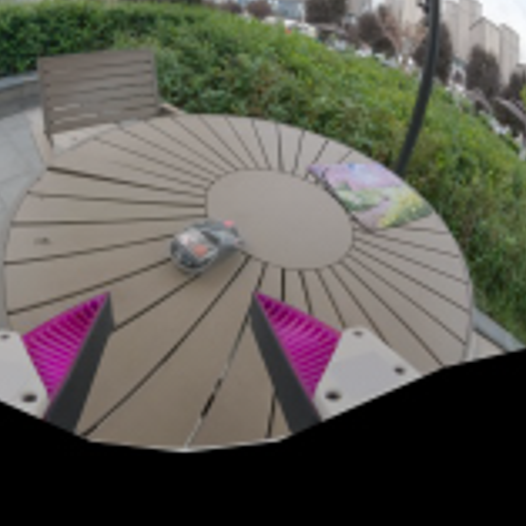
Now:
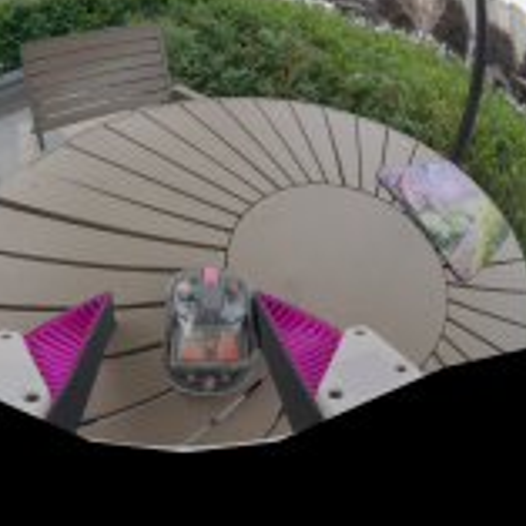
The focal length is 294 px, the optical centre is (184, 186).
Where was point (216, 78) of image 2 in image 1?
[194, 98]
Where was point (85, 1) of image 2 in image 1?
[77, 15]
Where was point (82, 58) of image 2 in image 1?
[87, 74]
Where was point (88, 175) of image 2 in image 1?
[114, 157]
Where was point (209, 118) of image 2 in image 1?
[192, 127]
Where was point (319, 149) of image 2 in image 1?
[268, 150]
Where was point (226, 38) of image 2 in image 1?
[206, 61]
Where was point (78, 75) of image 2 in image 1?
[84, 88]
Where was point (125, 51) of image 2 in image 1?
[123, 71]
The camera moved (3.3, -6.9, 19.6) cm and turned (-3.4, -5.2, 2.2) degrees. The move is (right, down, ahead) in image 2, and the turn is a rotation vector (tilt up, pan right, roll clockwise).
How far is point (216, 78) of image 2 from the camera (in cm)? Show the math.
In image 1: (194, 98)
Lens distortion: too large to triangulate
Depth by eye ≈ 230.7 cm
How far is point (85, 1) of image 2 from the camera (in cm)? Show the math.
In image 1: (77, 15)
Lens distortion: too large to triangulate
Depth by eye ≈ 278.8 cm
